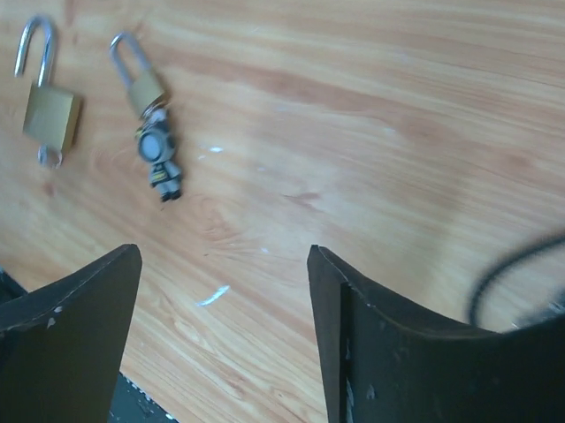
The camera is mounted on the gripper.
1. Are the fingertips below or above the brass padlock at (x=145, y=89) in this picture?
Below
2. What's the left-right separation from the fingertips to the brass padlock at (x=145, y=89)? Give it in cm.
Left by 6.2 cm
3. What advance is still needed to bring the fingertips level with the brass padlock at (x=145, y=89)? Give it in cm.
~17.1 cm
